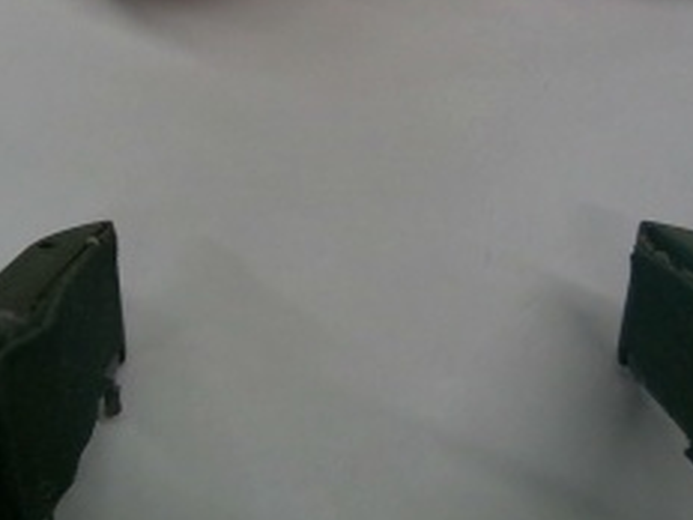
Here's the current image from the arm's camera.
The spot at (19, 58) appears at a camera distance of 133 mm.
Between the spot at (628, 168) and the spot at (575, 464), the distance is 60 mm.
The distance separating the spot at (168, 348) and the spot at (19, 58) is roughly 73 mm.
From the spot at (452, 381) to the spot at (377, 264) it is 24 mm.
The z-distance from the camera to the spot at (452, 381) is 114 mm.
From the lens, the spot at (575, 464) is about 110 mm away.
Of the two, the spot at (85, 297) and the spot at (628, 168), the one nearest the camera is the spot at (85, 297).
